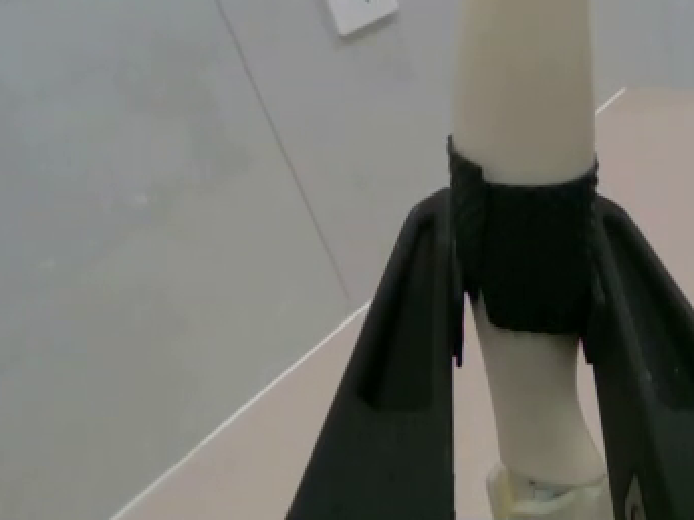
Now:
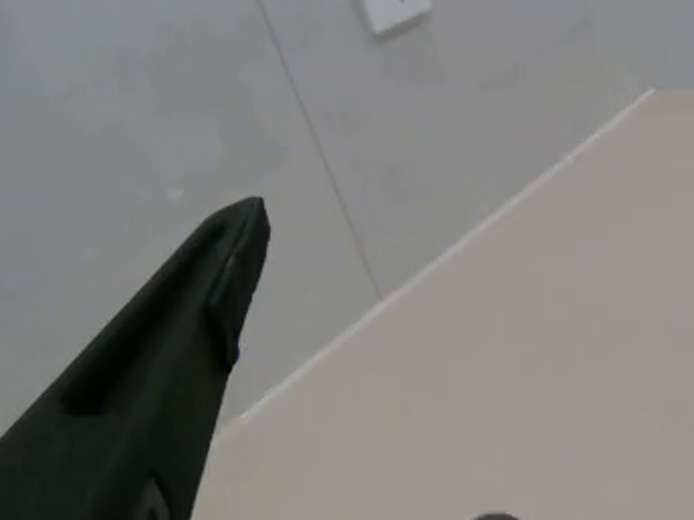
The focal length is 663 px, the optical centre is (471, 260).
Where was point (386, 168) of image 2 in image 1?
[355, 173]
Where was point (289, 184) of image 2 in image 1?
[254, 189]
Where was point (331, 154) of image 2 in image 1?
[298, 160]
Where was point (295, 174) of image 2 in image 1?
[261, 181]
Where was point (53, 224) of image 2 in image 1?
[3, 240]
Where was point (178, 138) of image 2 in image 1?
[136, 146]
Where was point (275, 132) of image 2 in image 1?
[239, 138]
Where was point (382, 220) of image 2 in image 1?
[352, 227]
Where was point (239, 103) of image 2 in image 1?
[200, 109]
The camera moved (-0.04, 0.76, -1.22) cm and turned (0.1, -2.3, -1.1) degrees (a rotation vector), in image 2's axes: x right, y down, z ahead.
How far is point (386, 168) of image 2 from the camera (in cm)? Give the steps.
Match in image 1: (355, 173)
Lens distortion: small
Without the rotation = (355, 173) rotated by (-0.1, 2.3, 1.1) degrees = (384, 173)
Parallax in y = 173 − 168 = 5 px, too small to triangulate
Depth by eye ≈ 76.8 cm
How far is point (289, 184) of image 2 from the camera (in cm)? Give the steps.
Match in image 1: (254, 189)
Lens distortion: small
Without the rotation = (254, 189) rotated by (-0.1, 2.3, 1.1) degrees = (285, 187)
Parallax in x = 285 − 289 = -4 px, too small to triangulate
Depth by eye ≈ 67.6 cm
